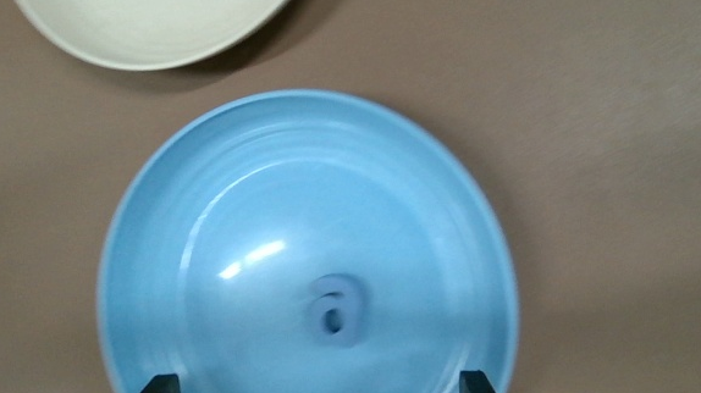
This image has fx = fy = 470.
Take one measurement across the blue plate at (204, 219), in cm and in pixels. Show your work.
True size ≈ 19.6 cm
Edge pixels: (98, 294), (517, 294)
Apparent size = 517 - 98 = 419 px
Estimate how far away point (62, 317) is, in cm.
27.1
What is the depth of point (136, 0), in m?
0.259
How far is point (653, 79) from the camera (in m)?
0.207
